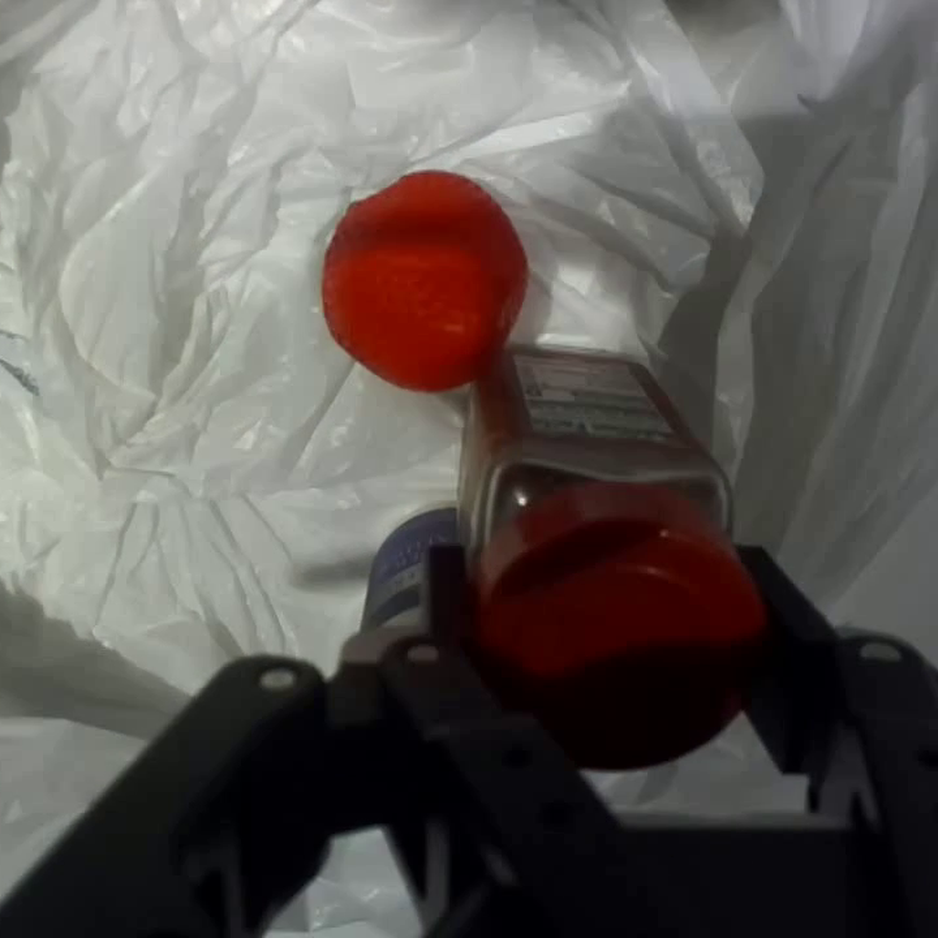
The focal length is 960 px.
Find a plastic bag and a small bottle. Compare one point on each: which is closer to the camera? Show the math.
Plastic bag: at (4, 464), depth ≈ 24.0 cm
Small bottle: at (618, 636), depth ≈ 13.4 cm
Comparison: 13.4 < 24.0
Closer to the camera: small bottle
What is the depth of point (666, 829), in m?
0.096
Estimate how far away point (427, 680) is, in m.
0.119
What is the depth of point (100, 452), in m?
0.235
